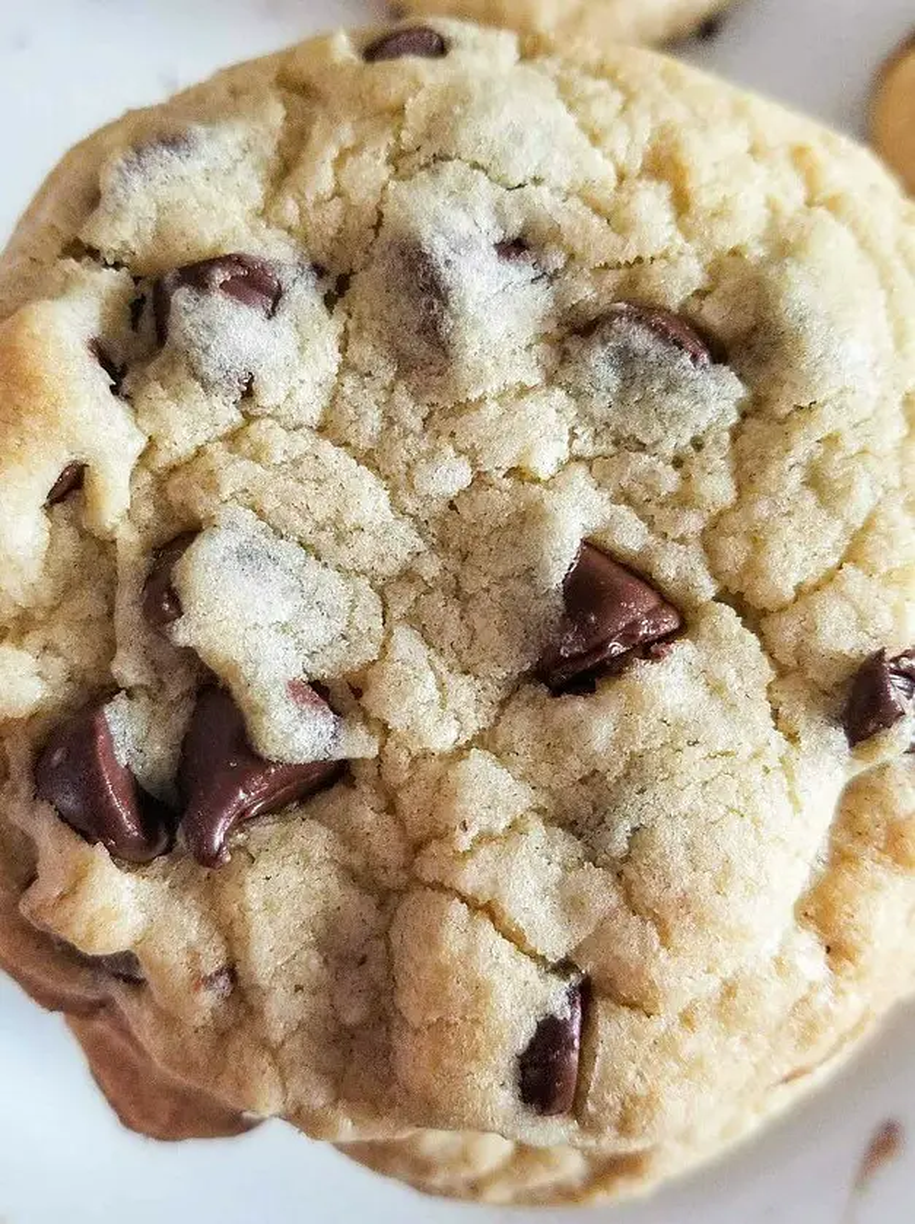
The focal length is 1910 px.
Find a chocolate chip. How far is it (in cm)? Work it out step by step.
Location: (234, 778)
Edge pixels: (218, 865), (228, 693)
Size in pixels = √((228 - 218)² + (865 - 693)²) = 172 px
Real size ≈ 1.2 cm
Distance = focal length × real size / size in pixels = 1910 × 1.2 / 172 = 13.3 cm
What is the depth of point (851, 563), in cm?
13.4
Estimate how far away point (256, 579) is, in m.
0.134
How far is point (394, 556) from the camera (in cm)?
13.7
